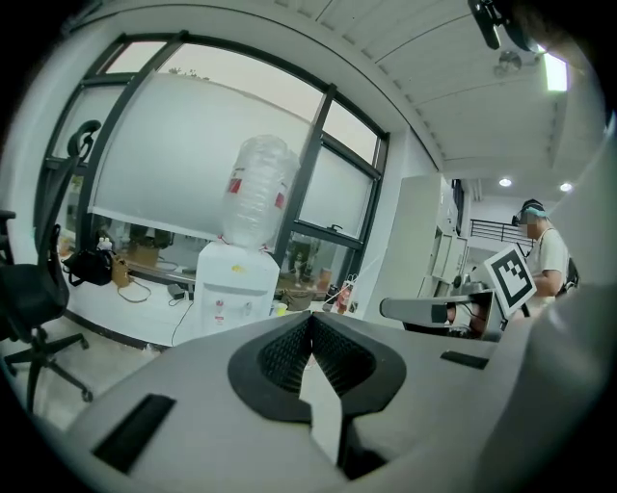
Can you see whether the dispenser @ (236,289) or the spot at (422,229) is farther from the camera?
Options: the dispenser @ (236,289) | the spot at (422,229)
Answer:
the spot at (422,229)
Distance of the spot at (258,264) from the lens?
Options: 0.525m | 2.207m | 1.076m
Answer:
0.525m
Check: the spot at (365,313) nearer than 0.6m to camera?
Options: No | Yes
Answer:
No
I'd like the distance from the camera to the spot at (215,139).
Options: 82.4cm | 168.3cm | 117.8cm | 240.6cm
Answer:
82.4cm
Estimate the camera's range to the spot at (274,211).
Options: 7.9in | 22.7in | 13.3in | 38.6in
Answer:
22.7in
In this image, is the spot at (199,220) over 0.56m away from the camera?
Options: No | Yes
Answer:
Yes
